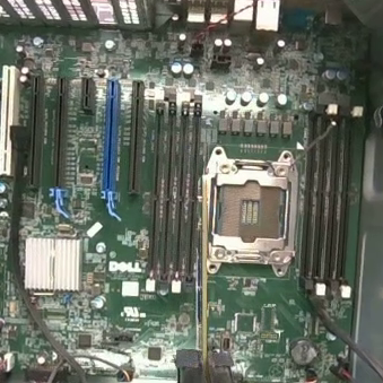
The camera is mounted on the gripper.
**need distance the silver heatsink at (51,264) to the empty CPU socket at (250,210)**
16.7 cm

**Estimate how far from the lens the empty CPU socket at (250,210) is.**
36.4 cm

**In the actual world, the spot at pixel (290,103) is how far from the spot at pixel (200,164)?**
8.9 cm

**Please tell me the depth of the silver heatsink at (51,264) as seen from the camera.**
35.3 cm

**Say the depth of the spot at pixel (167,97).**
35.9 cm

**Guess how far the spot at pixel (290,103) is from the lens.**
37.2 cm

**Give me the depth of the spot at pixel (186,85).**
37.0 cm

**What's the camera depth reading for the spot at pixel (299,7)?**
35.8 cm

